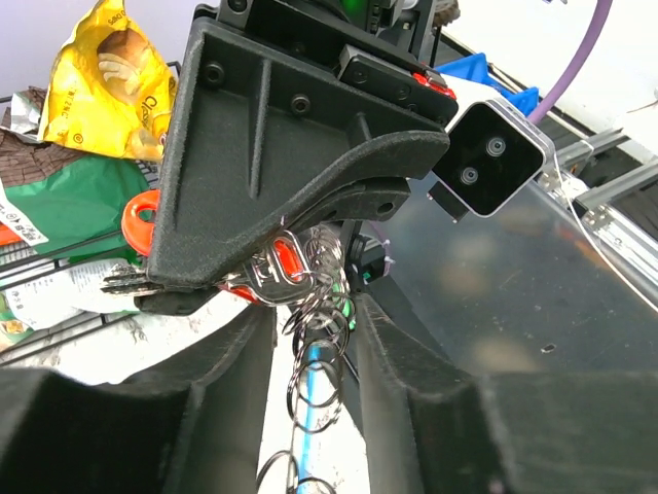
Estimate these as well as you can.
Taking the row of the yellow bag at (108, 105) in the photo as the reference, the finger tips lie below it.
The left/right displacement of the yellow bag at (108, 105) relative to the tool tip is 20.8 cm left.
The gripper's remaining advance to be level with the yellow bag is 27.3 cm.
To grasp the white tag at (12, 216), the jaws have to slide left.
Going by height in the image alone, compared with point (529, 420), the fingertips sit higher.
